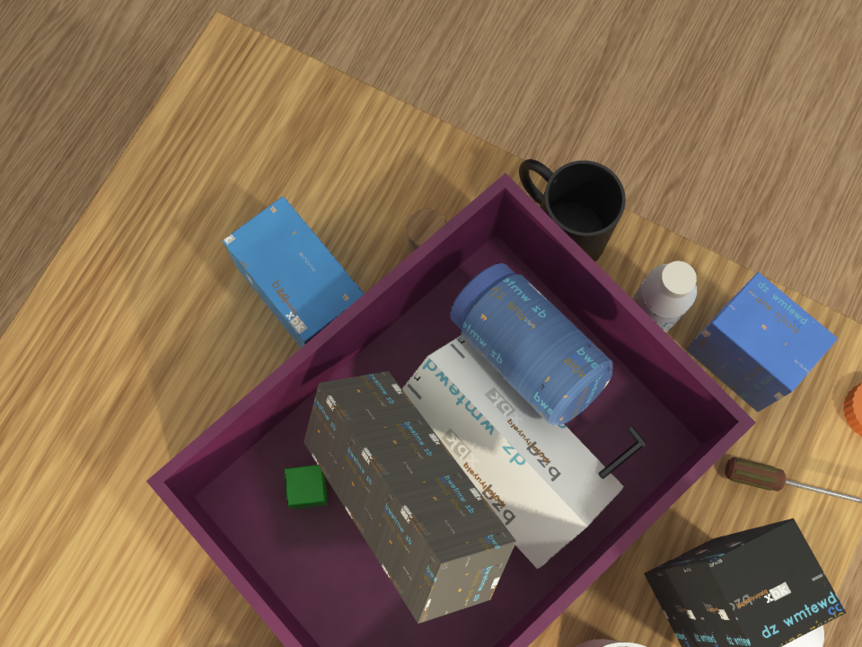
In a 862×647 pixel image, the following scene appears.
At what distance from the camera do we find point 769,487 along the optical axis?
0.954m

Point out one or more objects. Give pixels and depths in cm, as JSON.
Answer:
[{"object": "cube", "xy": [305, 487], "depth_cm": 92.8}, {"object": "screwdriver", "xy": [770, 478], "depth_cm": 94.9}]

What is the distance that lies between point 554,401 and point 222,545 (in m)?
0.297

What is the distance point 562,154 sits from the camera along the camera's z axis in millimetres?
1867

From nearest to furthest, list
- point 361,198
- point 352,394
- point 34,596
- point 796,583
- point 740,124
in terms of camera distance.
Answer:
point 796,583 → point 352,394 → point 34,596 → point 361,198 → point 740,124

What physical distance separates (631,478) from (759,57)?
1.219m

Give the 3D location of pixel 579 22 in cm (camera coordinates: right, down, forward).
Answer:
(27.5, -55.6, 193.7)

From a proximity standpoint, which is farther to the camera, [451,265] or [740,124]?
[740,124]

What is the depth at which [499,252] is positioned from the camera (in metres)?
1.023

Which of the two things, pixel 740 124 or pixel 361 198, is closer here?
pixel 361 198

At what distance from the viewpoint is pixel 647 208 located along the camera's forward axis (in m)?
1.841

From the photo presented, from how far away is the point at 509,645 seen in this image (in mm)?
816

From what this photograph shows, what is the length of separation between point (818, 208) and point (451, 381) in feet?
3.923

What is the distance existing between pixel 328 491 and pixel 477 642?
0.190 metres

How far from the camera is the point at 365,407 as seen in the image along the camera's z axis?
849mm

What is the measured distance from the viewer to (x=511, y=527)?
2.954ft

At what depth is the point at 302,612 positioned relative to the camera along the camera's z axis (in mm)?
931

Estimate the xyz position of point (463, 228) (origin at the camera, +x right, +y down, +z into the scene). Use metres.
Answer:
(0.029, -0.083, 0.921)
